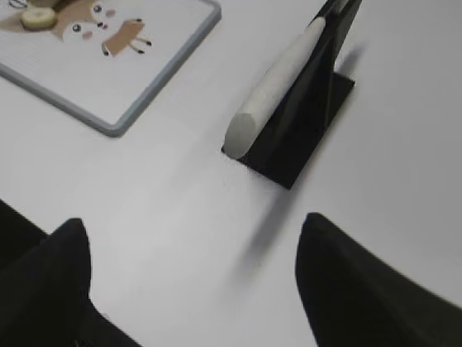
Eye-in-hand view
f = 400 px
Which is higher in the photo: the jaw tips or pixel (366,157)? pixel (366,157)
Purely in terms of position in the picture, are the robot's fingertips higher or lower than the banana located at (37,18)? lower
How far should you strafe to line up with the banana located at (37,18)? left 17.3 centimetres
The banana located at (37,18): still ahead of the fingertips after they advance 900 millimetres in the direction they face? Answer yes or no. no
